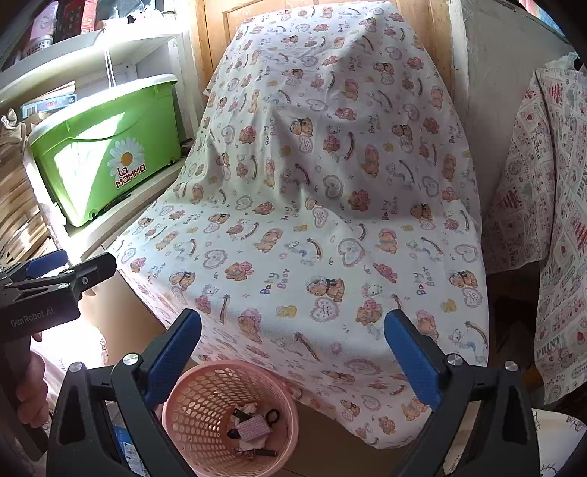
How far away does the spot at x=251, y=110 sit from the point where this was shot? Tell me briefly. 331 mm, roughly.
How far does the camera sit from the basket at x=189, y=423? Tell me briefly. Depth: 310 mm.
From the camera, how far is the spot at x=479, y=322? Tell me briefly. 156 mm, roughly.
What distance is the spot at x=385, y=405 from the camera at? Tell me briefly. 214 mm or so.
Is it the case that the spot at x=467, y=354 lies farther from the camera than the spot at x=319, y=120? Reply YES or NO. NO
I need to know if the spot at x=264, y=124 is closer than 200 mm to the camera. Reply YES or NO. NO
